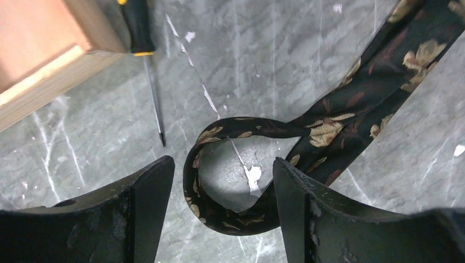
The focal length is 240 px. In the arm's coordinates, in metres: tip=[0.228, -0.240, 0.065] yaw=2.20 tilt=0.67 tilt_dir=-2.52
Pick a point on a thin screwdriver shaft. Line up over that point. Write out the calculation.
Thin screwdriver shaft: pixel (146, 57)
Where the gripper would land: (224, 139)
Offset right in the picture ~ -0.061 m
Offset up in the picture ~ 0.067 m
Picture right, in the arm's axes = (cos(yaw), sin(yaw)) = (cos(2.20), sin(2.20)) = (-0.589, 0.808)
Picture up, in the arm's axes = (-sin(yaw), cos(yaw)) = (-0.808, -0.589)
Move = offset right * picture right + offset up * picture up = -0.061 * (-0.589, 0.808) + 0.067 * (-0.808, -0.589) = (-0.018, -0.089) m
Goal = tip + move = (0.228, -0.240) + (-0.018, -0.089) = (0.210, -0.329) m
Distance to move = sqrt((-0.018)**2 + (-0.089)**2) = 0.091 m
Lined up to begin with (within 0.02 m)? 0.091 >= 0.02, so no
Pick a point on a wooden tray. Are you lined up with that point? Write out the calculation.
Wooden tray: pixel (60, 43)
Where the gripper would land: (224, 139)
Offset right in the picture ~ -0.127 m
Offset up in the picture ~ 0.077 m
Picture right, in the arm's axes = (cos(yaw), sin(yaw)) = (cos(2.20), sin(2.20)) = (-0.589, 0.808)
Picture up, in the arm's axes = (-sin(yaw), cos(yaw)) = (-0.808, -0.589)
Move = offset right * picture right + offset up * picture up = -0.127 * (-0.589, 0.808) + 0.077 * (-0.808, -0.589) = (0.013, -0.148) m
Goal = tip + move = (0.228, -0.240) + (0.013, -0.148) = (0.241, -0.388) m
Distance to move = sqrt(0.013**2 + (-0.148)**2) = 0.149 m
Lined up (within 0.02 m)? 0.149 >= 0.02, so no
